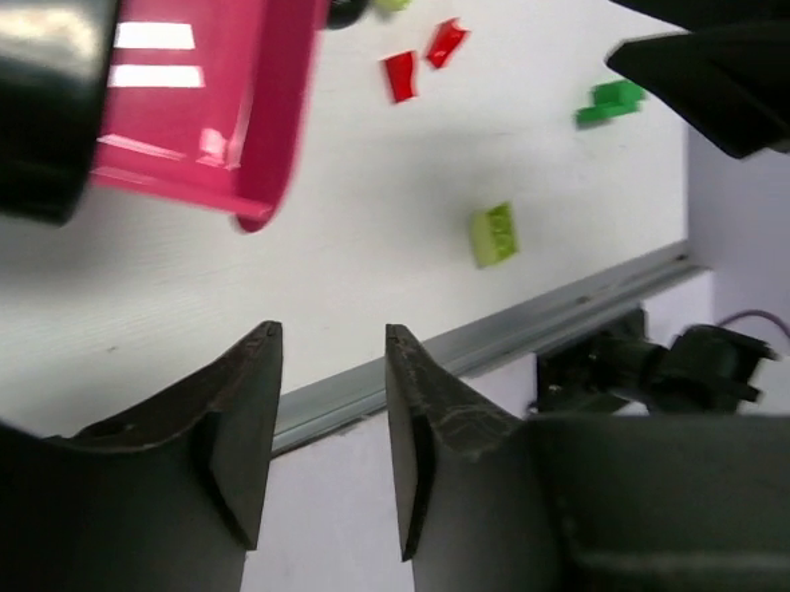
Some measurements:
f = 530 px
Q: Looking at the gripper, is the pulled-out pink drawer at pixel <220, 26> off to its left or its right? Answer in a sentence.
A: With respect to the fingers, the pulled-out pink drawer at pixel <220, 26> is located on the left.
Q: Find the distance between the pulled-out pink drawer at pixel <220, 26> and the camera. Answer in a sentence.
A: Judging by eye, the pulled-out pink drawer at pixel <220, 26> is 6.8in from the camera.
